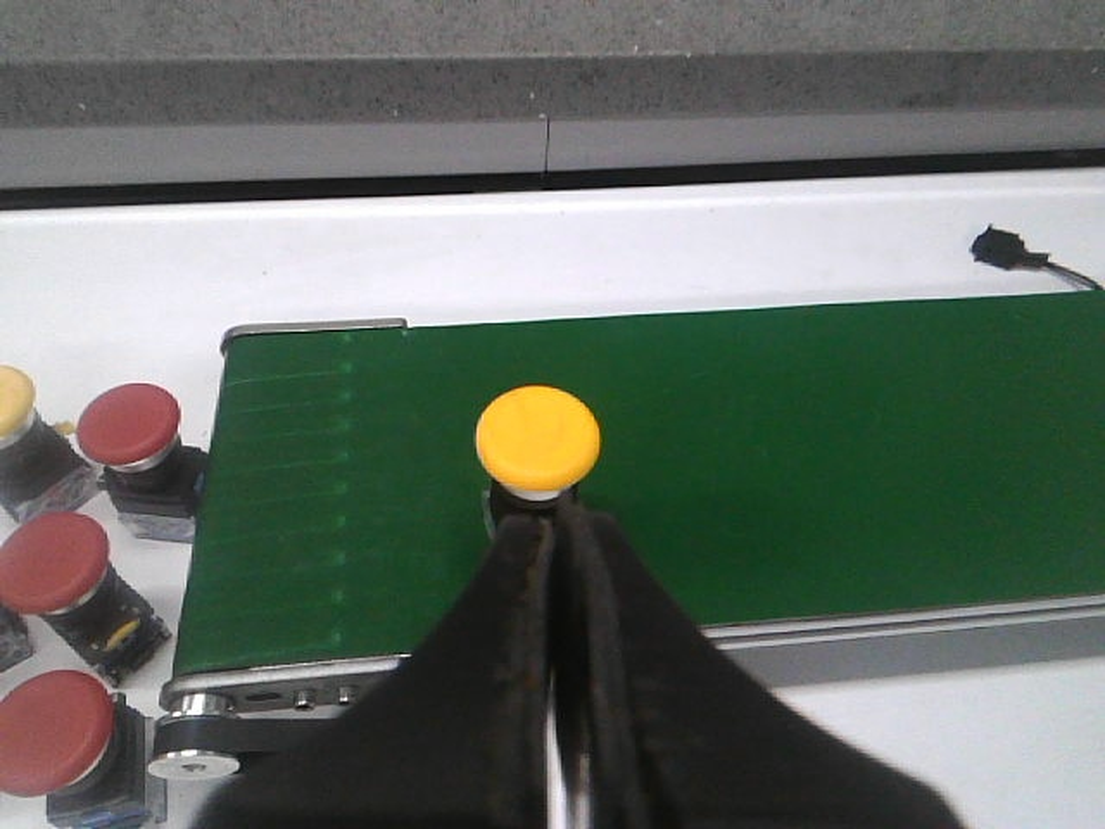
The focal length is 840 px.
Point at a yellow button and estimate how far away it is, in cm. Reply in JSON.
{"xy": [536, 432], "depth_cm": 26.4}
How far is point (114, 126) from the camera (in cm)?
47.6
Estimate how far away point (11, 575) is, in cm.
29.3
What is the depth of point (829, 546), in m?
0.32
